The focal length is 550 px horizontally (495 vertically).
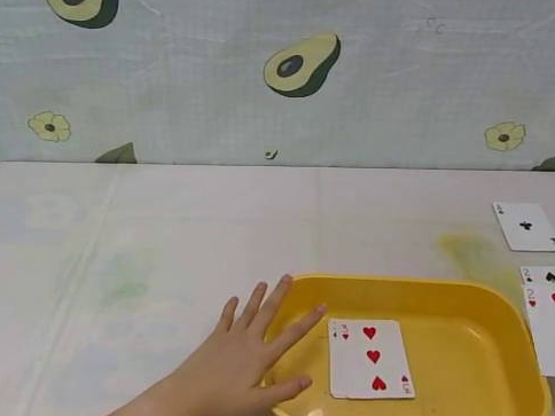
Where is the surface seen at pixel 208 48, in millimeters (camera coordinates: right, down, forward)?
(-82, -209, 631)

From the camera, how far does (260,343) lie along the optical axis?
1.619 feet

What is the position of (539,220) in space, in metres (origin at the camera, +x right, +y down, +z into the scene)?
(0.330, 0.016, 0.701)

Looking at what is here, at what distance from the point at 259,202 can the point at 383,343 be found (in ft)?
0.85

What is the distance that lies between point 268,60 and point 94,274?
0.34 meters

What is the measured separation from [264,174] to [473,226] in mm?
286

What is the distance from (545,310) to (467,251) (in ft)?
0.51

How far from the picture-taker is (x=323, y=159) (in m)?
0.77

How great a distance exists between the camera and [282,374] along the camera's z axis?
1.794 feet

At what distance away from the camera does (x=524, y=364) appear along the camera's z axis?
564 millimetres

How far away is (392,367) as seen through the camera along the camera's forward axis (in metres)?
0.55

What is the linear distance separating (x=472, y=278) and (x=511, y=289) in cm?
4.2

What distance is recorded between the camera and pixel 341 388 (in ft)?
1.76

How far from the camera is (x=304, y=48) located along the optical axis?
2.105 ft

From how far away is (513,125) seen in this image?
2.378ft

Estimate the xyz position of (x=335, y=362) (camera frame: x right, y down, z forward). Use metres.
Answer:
(0.056, 0.167, 0.556)

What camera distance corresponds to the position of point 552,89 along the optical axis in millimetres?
685
